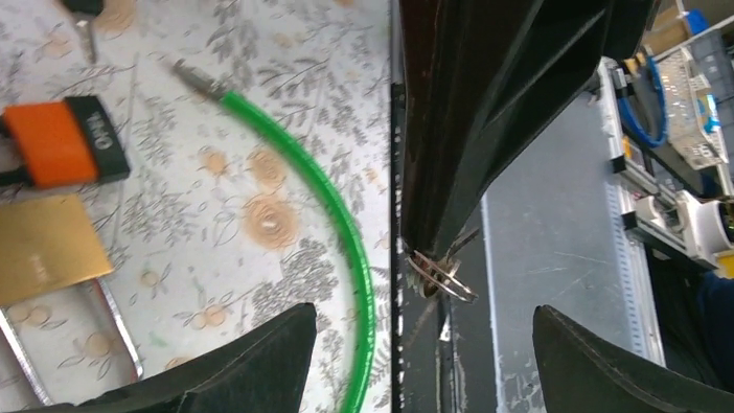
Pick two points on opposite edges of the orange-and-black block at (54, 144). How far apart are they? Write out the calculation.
Actual size ≈ 4.5 cm
Endpoints: (50, 101), (59, 186)
Apparent size = √((59 − 50)² + (186 − 101)²) = 85 px
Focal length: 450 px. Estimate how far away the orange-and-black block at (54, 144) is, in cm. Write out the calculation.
Distance from the camera = focal length × actual size / apparent size = 450 × 4.5 / 85 = 23.8 cm
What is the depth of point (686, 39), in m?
3.71
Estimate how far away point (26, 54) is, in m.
0.24
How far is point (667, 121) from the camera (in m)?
1.20
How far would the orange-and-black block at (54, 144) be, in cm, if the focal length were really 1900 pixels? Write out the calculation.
Distance from the camera = focal length × actual size / apparent size = 1900 × 4.5 / 85 = 100.6 cm
